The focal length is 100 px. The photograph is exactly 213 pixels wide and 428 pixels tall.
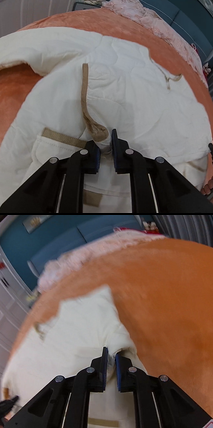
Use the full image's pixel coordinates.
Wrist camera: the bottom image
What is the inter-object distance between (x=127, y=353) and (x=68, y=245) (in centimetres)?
162.9

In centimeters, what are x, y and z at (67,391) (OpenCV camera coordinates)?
(-3.1, 5.4, 6.1)

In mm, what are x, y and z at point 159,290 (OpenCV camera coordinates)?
(128, -76, 216)

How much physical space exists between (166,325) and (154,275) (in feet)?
0.647

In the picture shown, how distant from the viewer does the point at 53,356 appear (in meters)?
0.234

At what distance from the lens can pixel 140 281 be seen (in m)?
0.279

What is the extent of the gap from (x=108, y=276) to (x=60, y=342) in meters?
0.315

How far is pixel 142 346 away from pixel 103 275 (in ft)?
1.304

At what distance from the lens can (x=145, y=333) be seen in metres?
0.165

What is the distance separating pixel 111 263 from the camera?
1.750 ft

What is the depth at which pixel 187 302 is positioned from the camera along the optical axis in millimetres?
159

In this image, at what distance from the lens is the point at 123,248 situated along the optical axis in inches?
33.32

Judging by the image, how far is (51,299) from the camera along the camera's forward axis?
2.058ft

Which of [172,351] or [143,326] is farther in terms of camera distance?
[143,326]

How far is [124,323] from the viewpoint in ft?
0.657

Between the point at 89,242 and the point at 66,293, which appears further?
the point at 89,242

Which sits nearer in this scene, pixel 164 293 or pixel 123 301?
pixel 164 293
